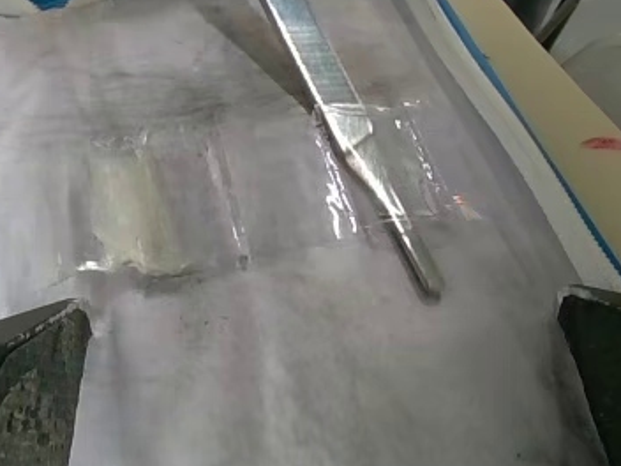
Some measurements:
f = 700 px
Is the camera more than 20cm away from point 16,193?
nope

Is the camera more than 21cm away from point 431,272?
nope

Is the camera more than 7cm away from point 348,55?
yep

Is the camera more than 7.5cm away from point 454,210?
yep

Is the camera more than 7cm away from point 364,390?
yep

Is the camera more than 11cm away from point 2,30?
yep

